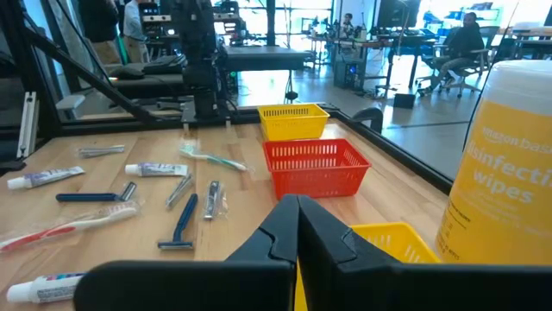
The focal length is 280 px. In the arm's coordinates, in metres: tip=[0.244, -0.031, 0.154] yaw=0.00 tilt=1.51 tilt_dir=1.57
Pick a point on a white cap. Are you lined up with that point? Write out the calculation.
White cap: at (18, 292)
Spot straight below the gripper: below the picture
Error right in the picture ≈ -0.243 m
Error up in the picture ≈ 0.088 m
Picture right, in the arm's axes = (cos(yaw), sin(yaw)) = (cos(0.00), sin(0.00)) = (1.000, 0.000)
Picture up, in the arm's axes = (-sin(yaw), cos(yaw)) = (0.000, 1.000)
Move = error right * picture right + error up * picture up = -0.243 * (1.000, 0.000) + 0.088 * (0.000, 1.000) = (-0.243, 0.088) m
Target = tip + move = (0.244, -0.031) + (-0.243, 0.088) = (0.001, 0.057) m
Distance to move = sqrt((-0.243)^2 + 0.088^2) = 0.258 m
Lined up (within 0.02 m)? 0.258 >= 0.02, so no
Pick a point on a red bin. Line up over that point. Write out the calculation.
Red bin: at (334, 172)
Spot straight below the gripper: below the picture
Error right in the picture ≈ 0.078 m
Error up in the picture ≈ 0.273 m
Picture right, in the arm's axes = (cos(yaw), sin(yaw)) = (cos(0.00), sin(0.00)) = (1.000, 0.000)
Picture up, in the arm's axes = (-sin(yaw), cos(yaw)) = (0.000, 1.000)
Move = error right * picture right + error up * picture up = 0.078 * (1.000, 0.000) + 0.273 * (0.000, 1.000) = (0.078, 0.273) m
Target = tip + move = (0.244, -0.031) + (0.078, 0.273) = (0.322, 0.242) m
Distance to move = sqrt(0.078^2 + 0.273^2) = 0.284 m
Lined up before the move (within 0.02 m)? 0.284 >= 0.02, so no
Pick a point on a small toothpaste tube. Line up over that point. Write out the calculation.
Small toothpaste tube: at (144, 169)
Spot straight below the gripper: below the picture
Error right in the picture ≈ -0.231 m
Error up in the picture ≈ 0.333 m
Picture right, in the arm's axes = (cos(yaw), sin(yaw)) = (cos(0.00), sin(0.00)) = (1.000, 0.000)
Picture up, in the arm's axes = (-sin(yaw), cos(yaw)) = (0.000, 1.000)
Move = error right * picture right + error up * picture up = -0.231 * (1.000, 0.000) + 0.333 * (0.000, 1.000) = (-0.231, 0.333) m
Target = tip + move = (0.244, -0.031) + (-0.231, 0.333) = (0.013, 0.302) m
Distance to move = sqrt((-0.231)^2 + 0.333^2) = 0.405 m
Lined up before the move (within 0.02 m)? 0.405 >= 0.02, so no
